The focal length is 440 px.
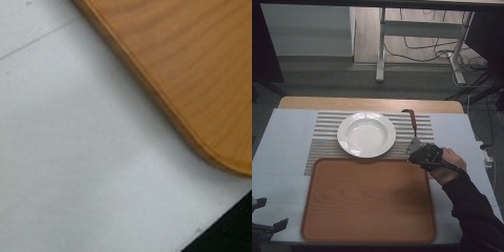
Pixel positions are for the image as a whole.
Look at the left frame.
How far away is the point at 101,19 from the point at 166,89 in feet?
0.140

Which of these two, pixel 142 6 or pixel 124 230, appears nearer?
pixel 124 230

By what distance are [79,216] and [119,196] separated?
0.018 meters

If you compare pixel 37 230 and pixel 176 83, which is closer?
pixel 37 230

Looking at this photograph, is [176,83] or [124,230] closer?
[124,230]

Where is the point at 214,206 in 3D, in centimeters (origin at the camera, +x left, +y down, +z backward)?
(-3.6, 3.3, -18.6)

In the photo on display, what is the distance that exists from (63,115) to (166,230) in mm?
62

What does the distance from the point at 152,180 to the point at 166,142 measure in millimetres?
18

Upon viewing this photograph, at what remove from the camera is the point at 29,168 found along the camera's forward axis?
0.172 metres

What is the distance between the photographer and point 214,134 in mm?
194

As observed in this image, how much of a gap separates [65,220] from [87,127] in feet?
0.127

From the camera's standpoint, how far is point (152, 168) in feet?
0.607

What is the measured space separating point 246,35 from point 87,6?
80 millimetres

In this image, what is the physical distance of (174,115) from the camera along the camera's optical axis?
0.186 metres

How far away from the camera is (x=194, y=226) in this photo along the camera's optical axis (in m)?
0.181

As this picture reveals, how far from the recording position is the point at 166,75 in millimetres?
197

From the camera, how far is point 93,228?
17.0 centimetres

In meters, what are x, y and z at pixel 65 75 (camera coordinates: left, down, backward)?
(0.027, -0.022, -0.190)

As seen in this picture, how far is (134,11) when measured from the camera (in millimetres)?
205

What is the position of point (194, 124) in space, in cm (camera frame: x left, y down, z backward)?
(-2.9, -0.1, -19.3)

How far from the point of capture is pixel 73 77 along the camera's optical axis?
19.0cm
